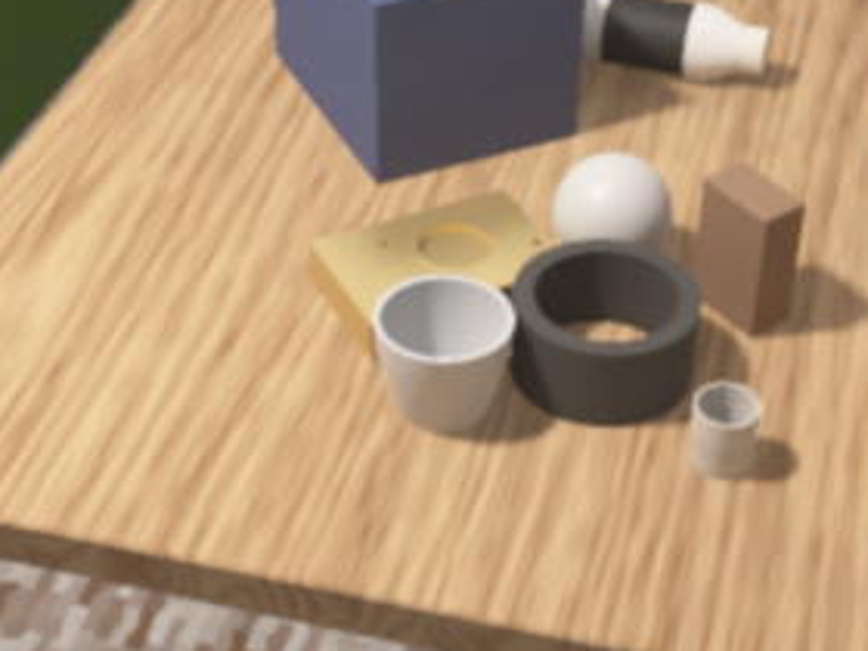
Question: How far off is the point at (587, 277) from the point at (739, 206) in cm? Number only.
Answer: 8.9

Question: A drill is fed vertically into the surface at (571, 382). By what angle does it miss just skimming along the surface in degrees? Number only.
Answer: 0

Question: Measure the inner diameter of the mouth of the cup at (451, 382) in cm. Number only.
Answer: 6.5

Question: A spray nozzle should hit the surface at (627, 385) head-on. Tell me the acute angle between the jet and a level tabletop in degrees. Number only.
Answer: 0

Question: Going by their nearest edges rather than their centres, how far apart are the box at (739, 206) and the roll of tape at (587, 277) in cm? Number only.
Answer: 3.2

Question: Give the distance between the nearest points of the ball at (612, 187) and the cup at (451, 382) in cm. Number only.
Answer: 8.8

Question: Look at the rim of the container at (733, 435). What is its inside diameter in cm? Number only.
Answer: 3.0

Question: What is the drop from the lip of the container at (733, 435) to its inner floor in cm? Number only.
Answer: 2.8

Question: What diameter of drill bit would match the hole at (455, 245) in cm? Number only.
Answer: 4.1

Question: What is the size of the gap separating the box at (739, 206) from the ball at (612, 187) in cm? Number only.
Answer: 1.9

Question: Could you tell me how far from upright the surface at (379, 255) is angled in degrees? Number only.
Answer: 90

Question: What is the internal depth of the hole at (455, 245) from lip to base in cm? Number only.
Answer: 0.5

